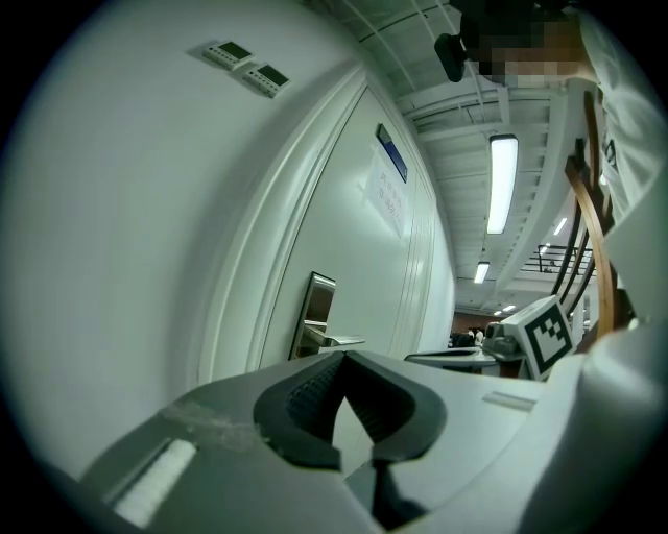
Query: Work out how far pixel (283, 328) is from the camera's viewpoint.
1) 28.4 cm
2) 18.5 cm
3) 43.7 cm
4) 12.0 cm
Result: 1) 28.4 cm
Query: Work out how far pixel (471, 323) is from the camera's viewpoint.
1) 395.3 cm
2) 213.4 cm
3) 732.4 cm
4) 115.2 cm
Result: 1) 395.3 cm
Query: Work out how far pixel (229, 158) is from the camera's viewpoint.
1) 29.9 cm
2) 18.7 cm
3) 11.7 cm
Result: 2) 18.7 cm
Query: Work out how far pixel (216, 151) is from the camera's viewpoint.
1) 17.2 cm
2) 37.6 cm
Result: 1) 17.2 cm
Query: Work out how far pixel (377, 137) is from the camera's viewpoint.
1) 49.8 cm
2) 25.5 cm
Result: 1) 49.8 cm
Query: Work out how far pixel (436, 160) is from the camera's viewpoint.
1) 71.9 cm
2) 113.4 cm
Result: 2) 113.4 cm
